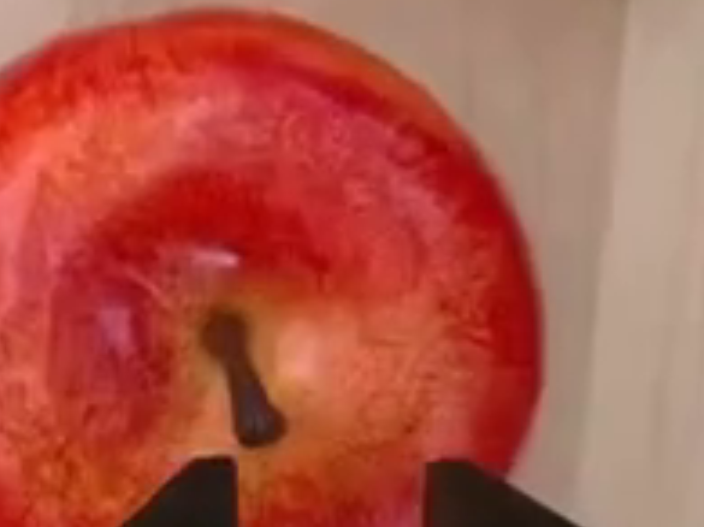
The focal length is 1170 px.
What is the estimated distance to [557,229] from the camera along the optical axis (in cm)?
20.5

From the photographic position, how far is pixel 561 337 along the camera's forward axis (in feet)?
0.674

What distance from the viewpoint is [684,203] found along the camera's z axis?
21.2 centimetres

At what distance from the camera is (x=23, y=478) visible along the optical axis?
12.1cm

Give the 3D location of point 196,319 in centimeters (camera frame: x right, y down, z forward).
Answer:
(-1.7, 0.6, 12.6)

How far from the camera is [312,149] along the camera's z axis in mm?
134

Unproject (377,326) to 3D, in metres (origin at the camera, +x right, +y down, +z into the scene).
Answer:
(0.002, 0.007, 0.132)

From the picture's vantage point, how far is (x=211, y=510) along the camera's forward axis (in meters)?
0.091

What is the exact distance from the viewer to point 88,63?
134 millimetres

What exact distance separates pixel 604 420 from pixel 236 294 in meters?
0.100

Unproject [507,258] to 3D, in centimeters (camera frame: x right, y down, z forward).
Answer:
(1.8, 0.0, 14.0)

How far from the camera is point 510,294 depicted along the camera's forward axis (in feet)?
0.460

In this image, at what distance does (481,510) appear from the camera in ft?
0.305

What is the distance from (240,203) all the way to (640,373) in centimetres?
10.4
